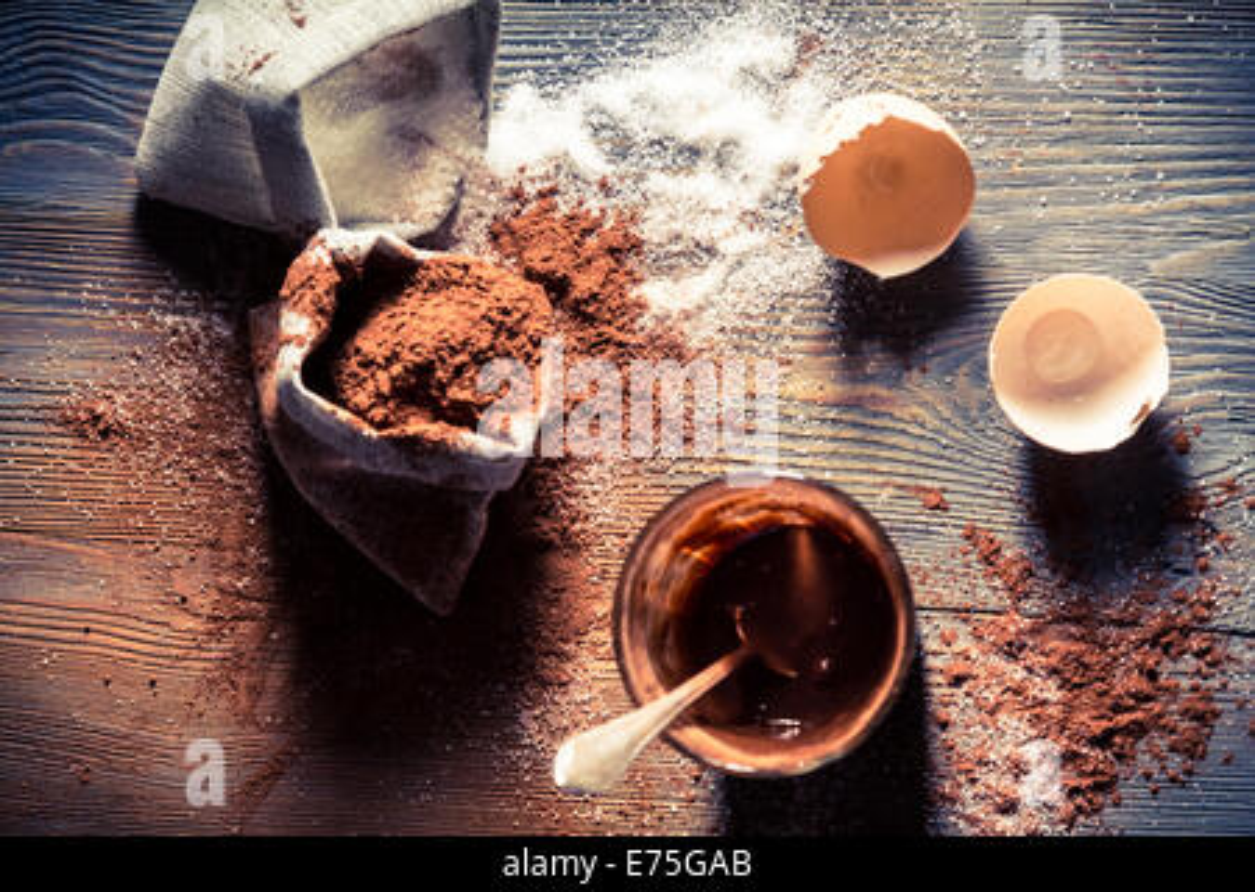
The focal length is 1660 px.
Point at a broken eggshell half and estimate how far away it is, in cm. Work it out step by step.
Location: (885, 185)
Edges: (865, 96), (904, 274)
Size in the image = sqrt((904 - 865)**2 + (274 - 96)**2) = 182 px
True size ~ 4.6 cm
Distance from the camera = focal length * true size / size in the image = 1660 * 4.6 / 182 = 42.0 cm
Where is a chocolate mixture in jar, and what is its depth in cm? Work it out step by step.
Location: (812, 653)
Edges: (695, 706), (874, 570)
Size in the image = sqrt((874 - 695)**2 + (706 - 570)**2) = 225 px
True size ~ 5.3 cm
Distance from the camera = focal length * true size / size in the image = 1660 * 5.3 / 225 = 39.1 cm
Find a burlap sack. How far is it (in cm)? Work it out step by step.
Location: (366, 461)
Edges: (288, 274), (455, 600)
Size in the image = sqrt((455 - 288)**2 + (600 - 274)**2) = 366 px
True size ~ 9.2 cm
Distance from the camera = focal length * true size / size in the image = 1660 * 9.2 / 366 = 41.7 cm
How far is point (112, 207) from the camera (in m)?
0.442
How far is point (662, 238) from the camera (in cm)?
43.4
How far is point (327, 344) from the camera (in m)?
0.403
